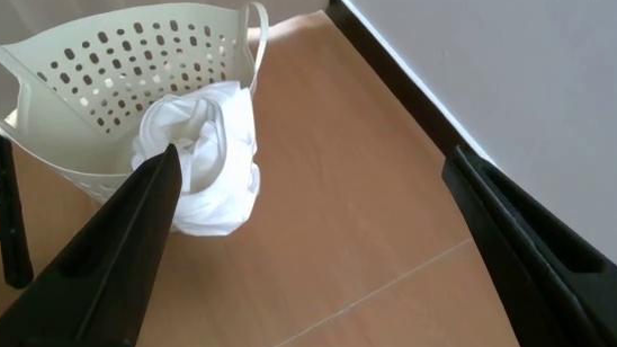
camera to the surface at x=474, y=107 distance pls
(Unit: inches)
33.7 inches.
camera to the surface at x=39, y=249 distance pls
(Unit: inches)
29.7 inches.
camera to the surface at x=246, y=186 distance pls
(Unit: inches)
19.3 inches.
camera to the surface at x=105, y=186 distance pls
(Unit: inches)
20.5 inches.
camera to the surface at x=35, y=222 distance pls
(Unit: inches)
30.9 inches.
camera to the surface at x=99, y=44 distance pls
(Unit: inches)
27.3 inches.
